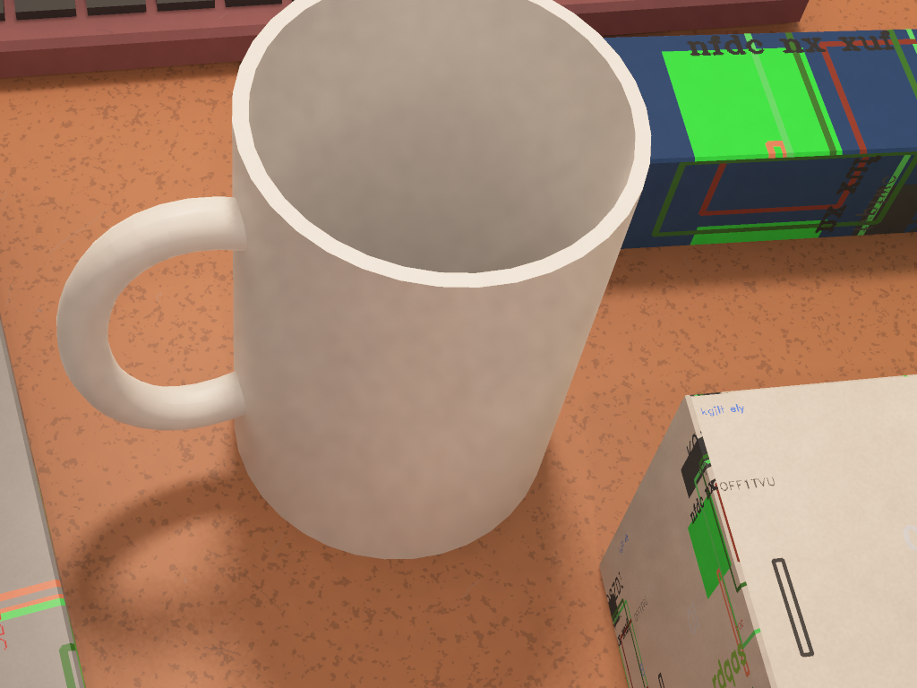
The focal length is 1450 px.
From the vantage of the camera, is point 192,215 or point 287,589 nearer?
point 192,215

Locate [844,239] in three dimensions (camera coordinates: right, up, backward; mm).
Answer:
(109, 30, -410)

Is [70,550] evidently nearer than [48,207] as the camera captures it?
Yes

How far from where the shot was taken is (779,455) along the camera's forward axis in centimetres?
27.2

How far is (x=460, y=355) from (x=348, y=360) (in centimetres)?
2.2

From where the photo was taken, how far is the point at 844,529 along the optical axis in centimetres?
26.5

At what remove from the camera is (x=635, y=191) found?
0.263 metres

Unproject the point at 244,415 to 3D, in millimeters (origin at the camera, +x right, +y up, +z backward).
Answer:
(-48, -16, -327)

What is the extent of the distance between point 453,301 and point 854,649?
9.3 cm

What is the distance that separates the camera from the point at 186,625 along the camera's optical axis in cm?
32.4

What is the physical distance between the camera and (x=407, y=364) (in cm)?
26.7

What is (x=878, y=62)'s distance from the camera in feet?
1.297

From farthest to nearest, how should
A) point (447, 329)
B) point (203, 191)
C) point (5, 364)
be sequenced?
1. point (203, 191)
2. point (5, 364)
3. point (447, 329)

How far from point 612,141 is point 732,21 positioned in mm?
180

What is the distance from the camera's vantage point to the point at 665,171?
370 mm

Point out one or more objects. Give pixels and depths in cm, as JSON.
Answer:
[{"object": "mug", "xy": [405, 176], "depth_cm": 33.8}]

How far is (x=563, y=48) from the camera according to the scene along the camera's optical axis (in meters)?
0.289

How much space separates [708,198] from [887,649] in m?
0.159
